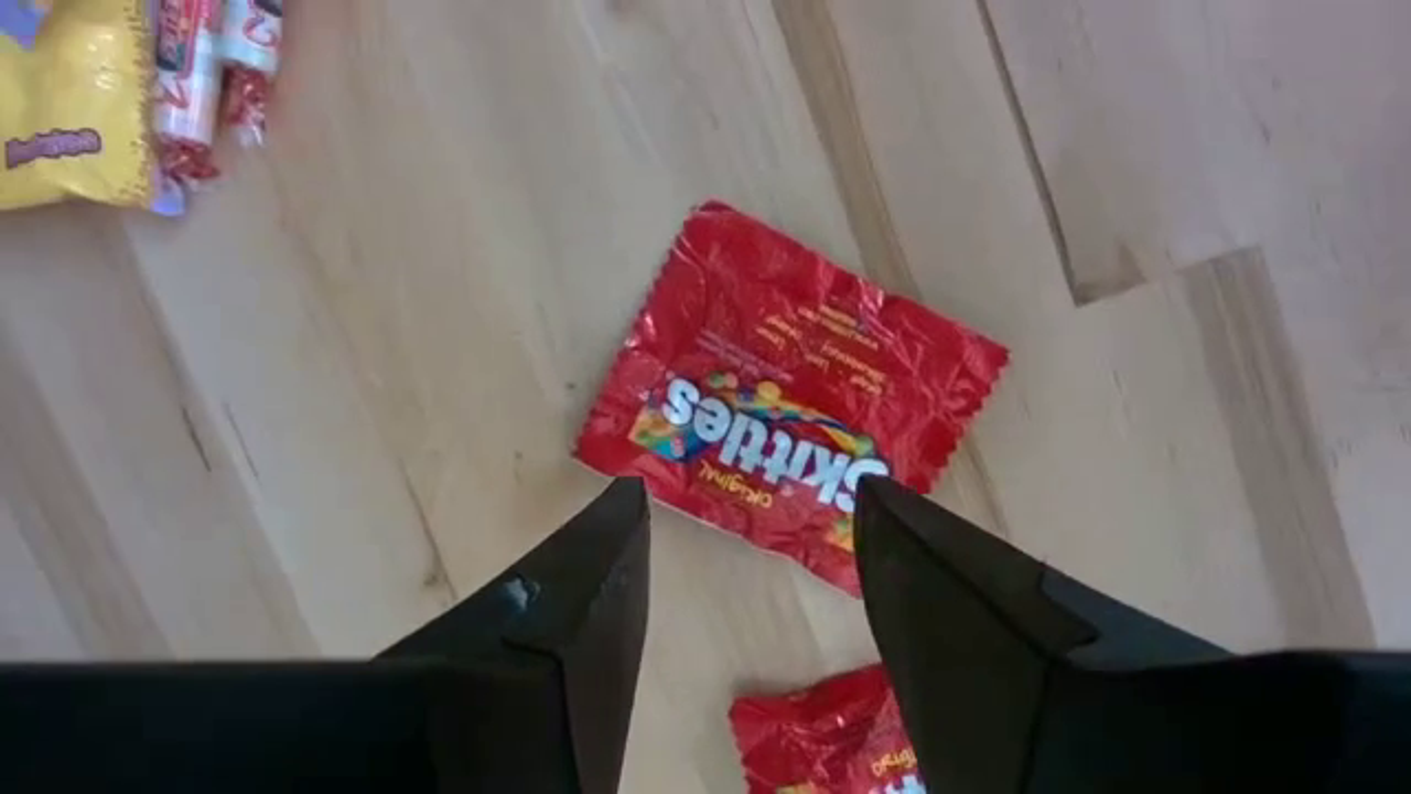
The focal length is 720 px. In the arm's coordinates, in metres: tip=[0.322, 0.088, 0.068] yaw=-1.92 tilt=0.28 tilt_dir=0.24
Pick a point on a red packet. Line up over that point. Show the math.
Red packet: at (796, 384)
Spot straight below the gripper: (790, 434)
Offset right in the image ≈ 0.001 m
Offset up in the image ≈ 0.012 m
Image right, in the arm's axes = (cos(yaw), sin(yaw)) = (cos(-1.92), sin(-1.92)) = (-0.342, -0.940)
Image up, in the arm's axes = (-sin(yaw), cos(yaw)) = (0.940, -0.342)
Move = offset right * image right + offset up * image up = 0.001 * (-0.342, -0.940) + 0.012 * (0.940, -0.342) = (0.011, -0.005) m
Target = tip + move = (0.322, 0.088) + (0.011, -0.005) = (0.333, 0.083) m
Distance to move = sqrt(0.011^2 + (-0.005)^2) = 0.012 m
Lined up before moving (within 0.02 m)? 0.012 < 0.02, so yes
